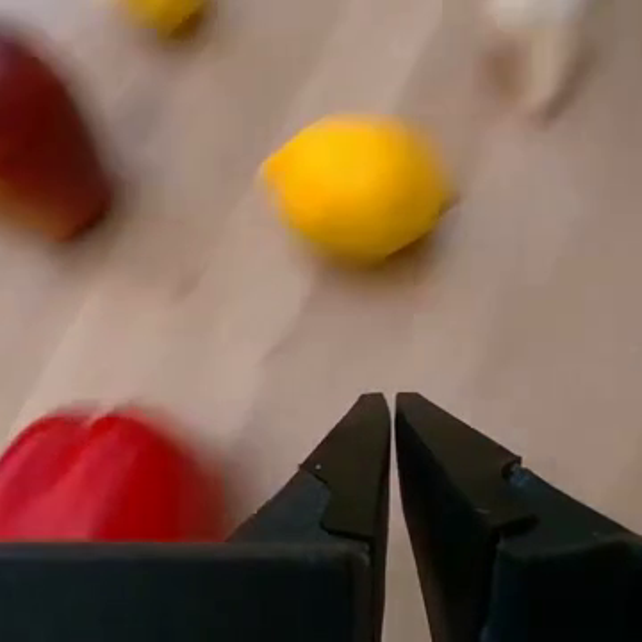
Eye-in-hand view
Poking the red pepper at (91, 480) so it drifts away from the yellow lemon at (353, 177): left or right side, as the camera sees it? Right
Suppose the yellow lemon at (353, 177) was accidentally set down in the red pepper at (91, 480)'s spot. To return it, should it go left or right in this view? Right
